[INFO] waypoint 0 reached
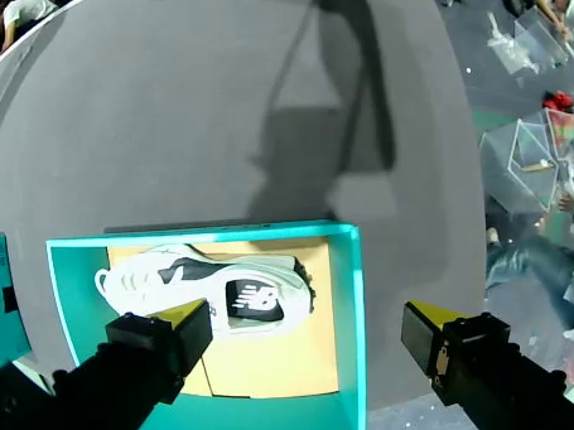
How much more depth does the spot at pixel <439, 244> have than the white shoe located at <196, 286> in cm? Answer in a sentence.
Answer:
The distance from the camera to the spot at pixel <439, 244> exceeds that to the white shoe located at <196, 286> by 10 centimeters.
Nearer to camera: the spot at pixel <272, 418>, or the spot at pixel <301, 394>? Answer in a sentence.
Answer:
Between the spot at pixel <272, 418> and the spot at pixel <301, 394>, the one closer to the camera is the spot at pixel <272, 418>.
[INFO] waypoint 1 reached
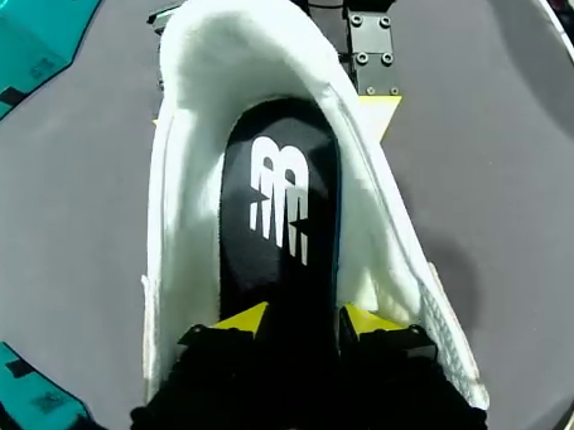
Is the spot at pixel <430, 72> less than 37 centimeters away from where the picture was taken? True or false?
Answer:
True.
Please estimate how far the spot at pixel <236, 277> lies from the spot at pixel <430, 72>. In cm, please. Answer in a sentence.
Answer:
In the real scene, the spot at pixel <236, 277> and the spot at pixel <430, 72> are separated by 19 centimeters, point to point.
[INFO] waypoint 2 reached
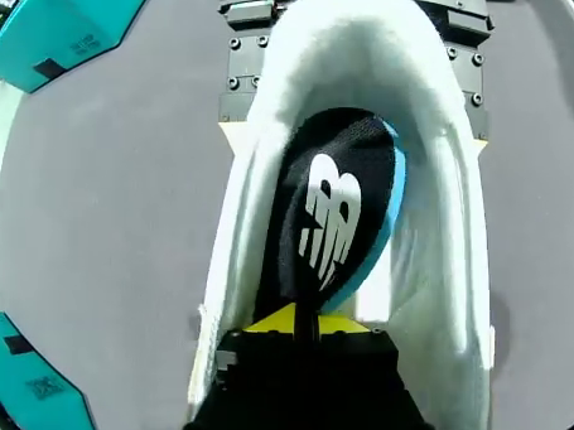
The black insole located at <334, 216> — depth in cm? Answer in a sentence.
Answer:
The z-distance from the camera to the black insole located at <334, 216> is 11 centimeters.
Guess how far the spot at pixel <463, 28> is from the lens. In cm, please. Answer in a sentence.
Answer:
The spot at pixel <463, 28> sits 7 centimeters from the camera.
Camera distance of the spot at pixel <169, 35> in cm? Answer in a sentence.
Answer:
The spot at pixel <169, 35> sits 20 centimeters from the camera.
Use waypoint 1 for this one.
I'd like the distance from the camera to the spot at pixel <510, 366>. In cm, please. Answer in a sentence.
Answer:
The depth of the spot at pixel <510, 366> is 13 centimeters.
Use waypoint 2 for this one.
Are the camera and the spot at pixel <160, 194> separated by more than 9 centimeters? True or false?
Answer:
True.
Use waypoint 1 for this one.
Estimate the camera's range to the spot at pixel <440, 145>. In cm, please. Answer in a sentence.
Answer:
The spot at pixel <440, 145> appears at a camera distance of 15 centimeters.
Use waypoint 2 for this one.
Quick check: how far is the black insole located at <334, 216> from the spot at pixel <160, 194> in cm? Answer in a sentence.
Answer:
Measured in 3D, the distance from the black insole located at <334, 216> to the spot at pixel <160, 194> is 13 centimeters.
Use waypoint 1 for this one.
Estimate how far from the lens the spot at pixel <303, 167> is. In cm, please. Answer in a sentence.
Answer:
From the lens, the spot at pixel <303, 167> is about 12 centimeters away.
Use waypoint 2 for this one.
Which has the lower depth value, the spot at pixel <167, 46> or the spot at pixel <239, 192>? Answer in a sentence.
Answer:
Of the spot at pixel <167, 46> and the spot at pixel <239, 192>, the shallower in depth is the spot at pixel <239, 192>.
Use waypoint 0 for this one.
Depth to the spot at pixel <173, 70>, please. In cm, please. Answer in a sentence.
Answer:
The camera sees the spot at pixel <173, 70> at a depth of 37 centimeters.
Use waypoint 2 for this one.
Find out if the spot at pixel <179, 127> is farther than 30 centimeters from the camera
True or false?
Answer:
False.
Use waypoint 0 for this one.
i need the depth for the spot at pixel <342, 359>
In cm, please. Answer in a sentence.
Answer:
The distance from the camera to the spot at pixel <342, 359> comes out to 32 centimeters.
